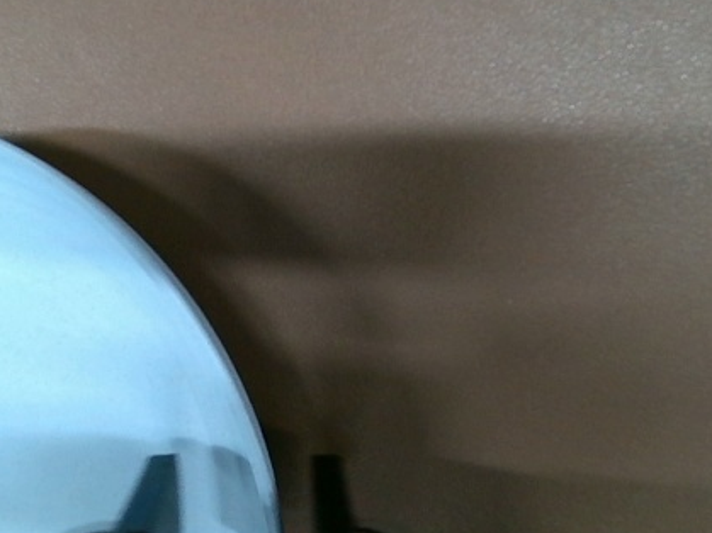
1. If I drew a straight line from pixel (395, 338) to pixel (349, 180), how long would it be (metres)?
0.038 metres
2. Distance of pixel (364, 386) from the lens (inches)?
6.3 inches
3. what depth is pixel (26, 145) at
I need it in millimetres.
167 millimetres
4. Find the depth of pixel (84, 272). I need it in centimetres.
16.5 centimetres
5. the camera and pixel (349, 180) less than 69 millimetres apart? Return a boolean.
false
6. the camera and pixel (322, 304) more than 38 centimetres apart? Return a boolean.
false
